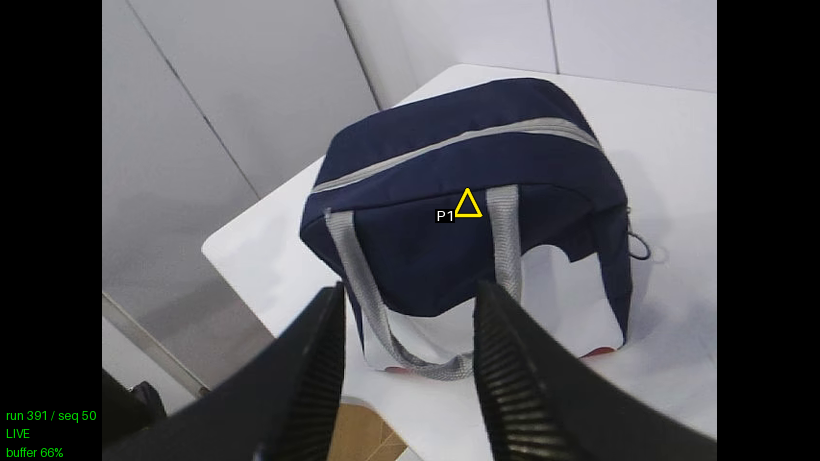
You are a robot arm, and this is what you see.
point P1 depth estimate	30.0 centimetres
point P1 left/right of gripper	right
